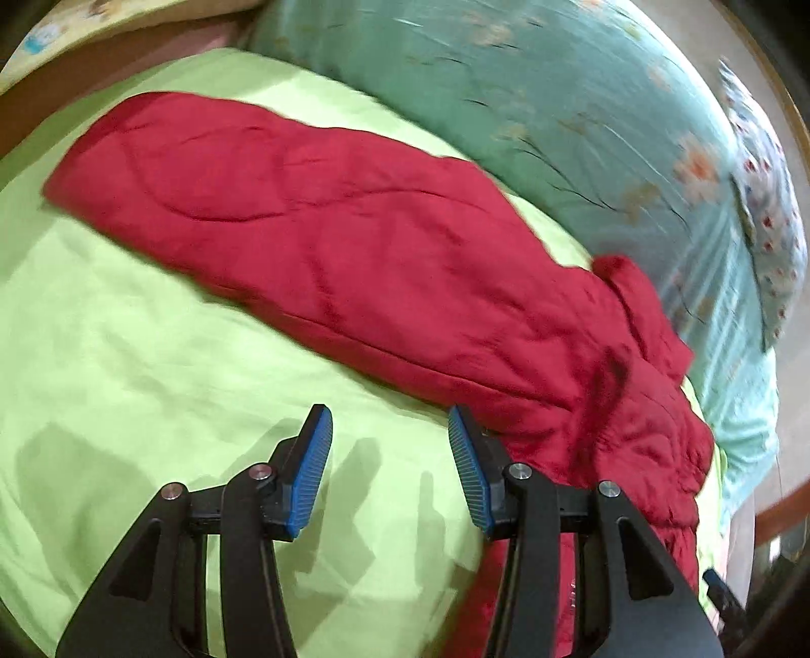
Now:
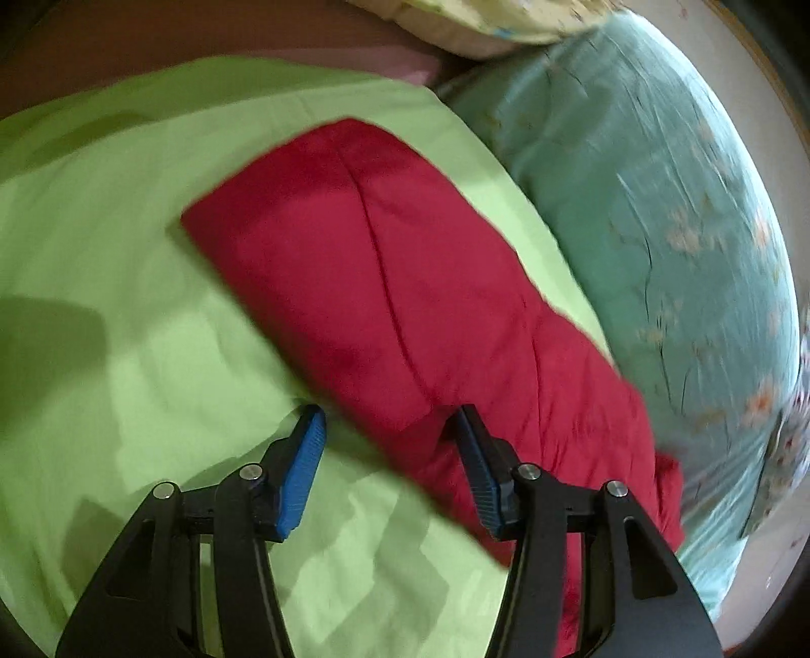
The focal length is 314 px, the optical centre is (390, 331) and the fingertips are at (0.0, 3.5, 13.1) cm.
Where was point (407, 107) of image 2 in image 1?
[195, 68]
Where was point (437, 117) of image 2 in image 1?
[226, 61]
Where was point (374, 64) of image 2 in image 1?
[168, 56]
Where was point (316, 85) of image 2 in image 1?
[120, 94]
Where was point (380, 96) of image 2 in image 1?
[170, 72]
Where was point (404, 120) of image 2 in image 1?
[190, 77]
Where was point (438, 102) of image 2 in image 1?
[232, 52]
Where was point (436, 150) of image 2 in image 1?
[219, 84]
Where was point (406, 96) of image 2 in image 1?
[196, 61]
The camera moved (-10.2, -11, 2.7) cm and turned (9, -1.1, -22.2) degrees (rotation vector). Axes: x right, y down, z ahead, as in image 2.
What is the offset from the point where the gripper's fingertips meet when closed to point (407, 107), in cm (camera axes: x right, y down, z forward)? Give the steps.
In image 1: (195, 68)
Lens distortion: too large to triangulate
Depth ~ 18.6 cm
Right of the camera ~ 1.2 cm
Down from the camera ~ -16.3 cm
From the fingertips = (right, down, depth) - fingertips = (1.2, -16.3, 18.6) - (0.0, 3.5, 13.1) = (1.2, -19.8, 5.5) cm
Would closing now pinch that exact spot? no
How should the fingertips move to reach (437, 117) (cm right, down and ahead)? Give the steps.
In image 1: (226, 61)
Lens distortion: too large to triangulate
Depth ~ 20.7 cm
Right of the camera ~ 3.8 cm
Down from the camera ~ -17.1 cm
From the fingertips = (right, down, depth) - fingertips = (3.8, -17.1, 20.7) - (0.0, 3.5, 13.1) = (3.8, -20.6, 7.6) cm
Would closing now pinch that exact spot? no
